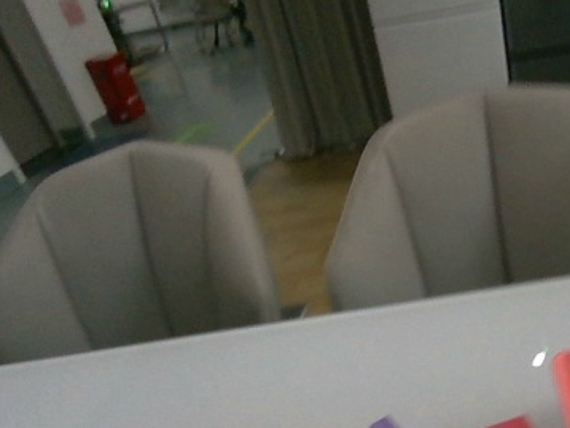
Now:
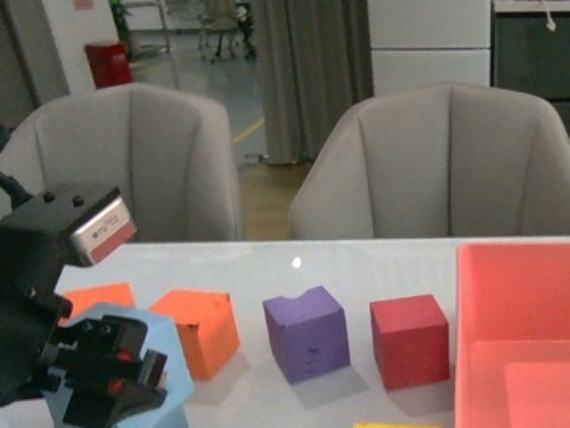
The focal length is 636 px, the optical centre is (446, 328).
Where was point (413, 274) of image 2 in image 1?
[483, 349]
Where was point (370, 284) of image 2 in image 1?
[436, 370]
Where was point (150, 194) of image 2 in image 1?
[171, 266]
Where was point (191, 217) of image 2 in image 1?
[219, 287]
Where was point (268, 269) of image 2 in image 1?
[315, 367]
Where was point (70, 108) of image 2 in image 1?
[69, 183]
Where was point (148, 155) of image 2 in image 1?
[161, 222]
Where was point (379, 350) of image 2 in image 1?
out of view
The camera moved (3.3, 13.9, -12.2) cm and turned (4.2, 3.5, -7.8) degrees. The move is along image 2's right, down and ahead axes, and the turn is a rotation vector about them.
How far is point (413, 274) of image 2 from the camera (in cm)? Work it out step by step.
Match in image 1: (483, 349)
Lens distortion: small
Without the rotation = (483, 349) rotated by (-4.2, -3.5, 7.8) degrees = (438, 398)
Shift in y = 398 - 274 = 124 px
Pixels from centre = 398 - 328 = 70 px
Depth = (focal length * move down - pixels from centre * move ahead) / shift = (636 * 13.9 - 70 * (-12.2)) / 124 = (8840.4 - (-854)) / 124 = 9694.4 / 124 = 78.2 cm
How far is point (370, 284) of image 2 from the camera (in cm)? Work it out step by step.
Match in image 1: (436, 370)
Lens distortion: small
Without the rotation = (436, 370) rotated by (-4.2, -3.5, 7.8) degrees = (388, 413)
Shift in y = 413 - 284 = 129 px
Pixels from centre = 413 - 328 = 85 px
Depth = (focal length * move down - pixels from centre * move ahead) / shift = (636 * 13.9 - 85 * (-12.2)) / 129 = (8840.4 - (-1037)) / 129 = 9877.4 / 129 = 76.6 cm
